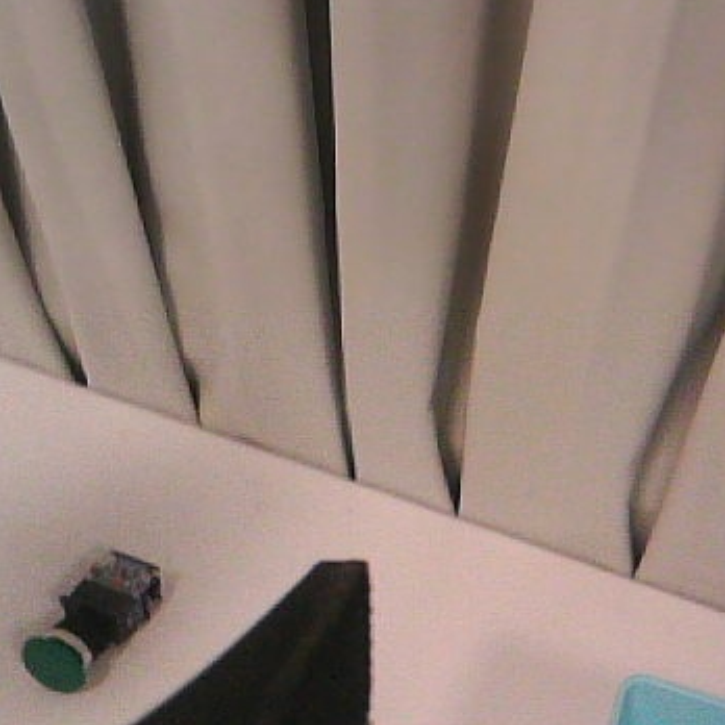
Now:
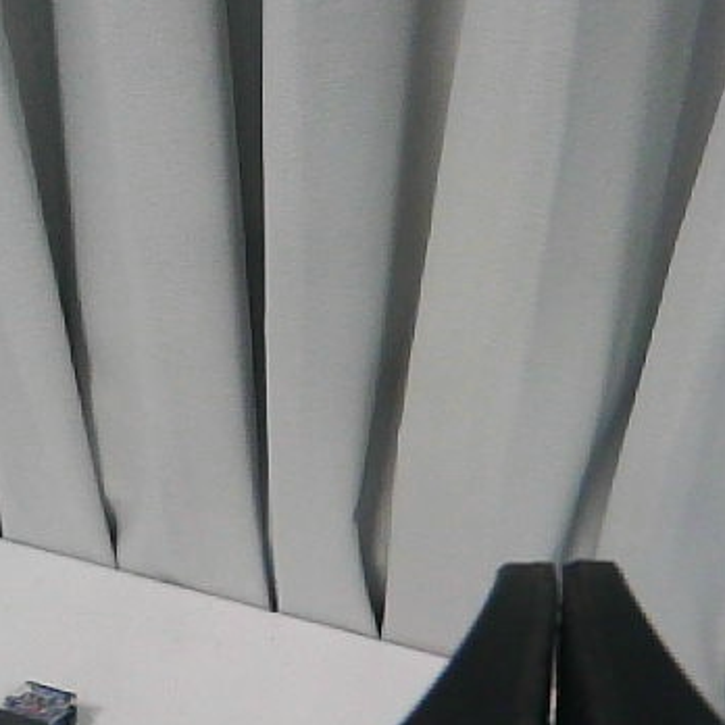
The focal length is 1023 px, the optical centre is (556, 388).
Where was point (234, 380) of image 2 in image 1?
[307, 259]
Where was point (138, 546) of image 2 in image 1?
[219, 406]
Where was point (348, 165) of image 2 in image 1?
[428, 38]
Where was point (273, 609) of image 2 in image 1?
[352, 478]
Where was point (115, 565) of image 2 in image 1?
[197, 424]
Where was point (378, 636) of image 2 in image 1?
[453, 514]
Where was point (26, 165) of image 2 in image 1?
[81, 19]
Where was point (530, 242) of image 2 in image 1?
[628, 140]
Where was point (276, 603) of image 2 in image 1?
[354, 472]
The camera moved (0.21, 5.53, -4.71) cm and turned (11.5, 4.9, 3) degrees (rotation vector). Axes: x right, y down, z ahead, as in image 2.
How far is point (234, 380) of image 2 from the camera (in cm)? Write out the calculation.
Same point in image 1: (307, 259)
Lens distortion: small
With the camera's turn undone = (307, 259) rotated by (-11.5, -4.9, -3) degrees = (212, 480)
Shift in y = 480 - 380 = 100 px
Pixels from centre = 480 - 388 = 92 px
Depth = (focal length × move down - pixels from centre × move ahead) / shift = (1023 × 5.53 - 92 × (-4.71)) / 100 = (5657.19 - (-433.32)) / 100 = 6090.51 / 100 = 60.9 cm
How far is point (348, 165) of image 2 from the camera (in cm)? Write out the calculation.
Same point in image 1: (428, 38)
Lens distortion: small
With the camera's turn undone = (428, 38) rotated by (-11.5, -4.9, -3) degrees = (333, 261)
Shift in y = 261 - 165 = 96 px
Pixels from centre = 261 - 388 = -127 px
Depth = (focal length × move down - pixels from centre × move ahead) / shift = (1023 × 5.53 - (-127) × (-4.71)) / 96 = (5657.19 - 598.17) / 96 = 5059.02 / 96 = 52.7 cm
